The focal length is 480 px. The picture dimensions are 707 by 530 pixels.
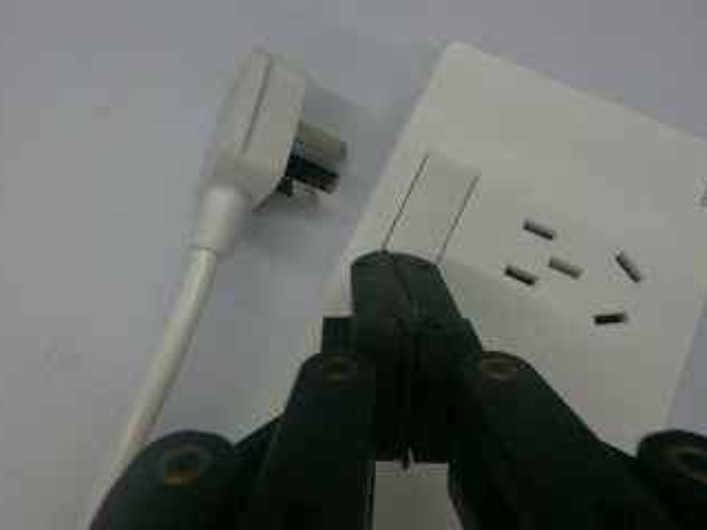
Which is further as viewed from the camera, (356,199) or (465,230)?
(356,199)

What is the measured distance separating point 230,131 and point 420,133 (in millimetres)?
48

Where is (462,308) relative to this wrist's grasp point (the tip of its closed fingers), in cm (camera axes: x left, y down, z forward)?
(-1.8, 0.4, 0.2)

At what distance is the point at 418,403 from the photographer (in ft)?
0.25

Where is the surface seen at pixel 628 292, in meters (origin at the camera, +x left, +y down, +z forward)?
(-0.066, 0.007, 0.115)

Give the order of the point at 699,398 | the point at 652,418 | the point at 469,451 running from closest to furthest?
the point at 469,451 → the point at 652,418 → the point at 699,398

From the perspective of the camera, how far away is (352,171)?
0.15 metres

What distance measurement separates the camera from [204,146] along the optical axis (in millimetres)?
152

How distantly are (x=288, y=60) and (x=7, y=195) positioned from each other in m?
0.10

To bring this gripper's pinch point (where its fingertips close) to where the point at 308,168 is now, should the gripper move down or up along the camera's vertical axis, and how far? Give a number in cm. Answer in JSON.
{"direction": "up", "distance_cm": 3.2}

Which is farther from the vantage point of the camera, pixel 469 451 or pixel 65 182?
pixel 65 182

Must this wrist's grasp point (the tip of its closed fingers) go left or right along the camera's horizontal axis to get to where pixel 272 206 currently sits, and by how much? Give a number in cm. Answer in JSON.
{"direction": "left", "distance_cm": 3.2}

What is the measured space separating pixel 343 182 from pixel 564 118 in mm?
64

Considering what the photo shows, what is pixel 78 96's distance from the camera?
0.16 meters

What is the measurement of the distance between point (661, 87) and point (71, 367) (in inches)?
7.92

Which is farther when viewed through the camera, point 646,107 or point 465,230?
point 646,107

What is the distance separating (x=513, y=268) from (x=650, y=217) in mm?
37

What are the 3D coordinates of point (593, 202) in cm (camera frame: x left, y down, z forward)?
(-6.0, -1.6, 12.0)

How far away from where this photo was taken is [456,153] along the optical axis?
0.12m

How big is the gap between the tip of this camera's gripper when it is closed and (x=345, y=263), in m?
0.01

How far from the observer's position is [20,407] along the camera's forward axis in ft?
0.45

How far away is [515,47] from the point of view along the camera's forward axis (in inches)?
6.21

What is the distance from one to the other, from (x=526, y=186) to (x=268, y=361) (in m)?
0.08

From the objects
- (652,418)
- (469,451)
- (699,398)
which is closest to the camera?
(469,451)

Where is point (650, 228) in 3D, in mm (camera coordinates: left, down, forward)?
(-73, -9, 119)

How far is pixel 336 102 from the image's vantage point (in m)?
0.15

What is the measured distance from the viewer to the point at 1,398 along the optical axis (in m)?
0.14
